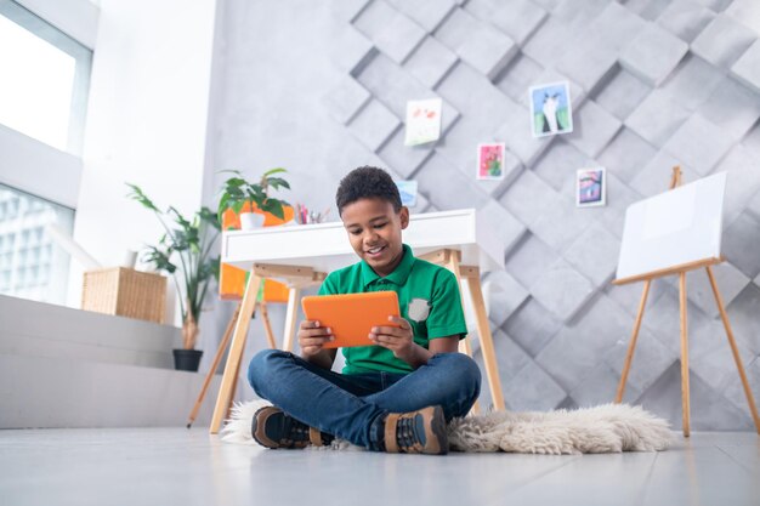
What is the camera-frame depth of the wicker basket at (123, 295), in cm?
271.3
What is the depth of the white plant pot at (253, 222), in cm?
214.6
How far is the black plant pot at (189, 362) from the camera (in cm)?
274.6
